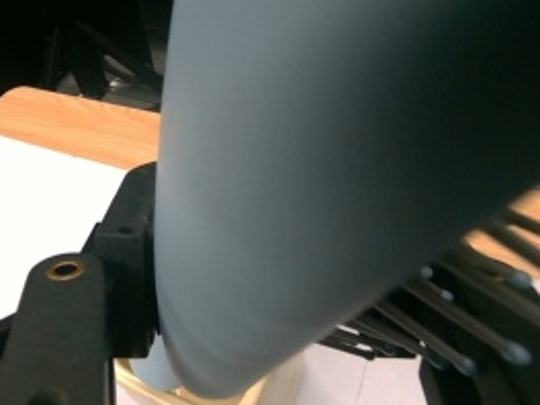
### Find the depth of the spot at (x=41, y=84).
1.34 meters

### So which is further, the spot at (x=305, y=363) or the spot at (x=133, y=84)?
the spot at (x=133, y=84)

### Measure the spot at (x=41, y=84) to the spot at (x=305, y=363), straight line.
1.38 meters

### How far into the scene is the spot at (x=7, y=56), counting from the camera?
1.21 meters

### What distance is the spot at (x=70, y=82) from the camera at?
1.45 meters

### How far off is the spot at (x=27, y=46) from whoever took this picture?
1.25 meters

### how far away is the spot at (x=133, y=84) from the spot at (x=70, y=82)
0.22 meters

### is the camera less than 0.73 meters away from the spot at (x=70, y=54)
nope

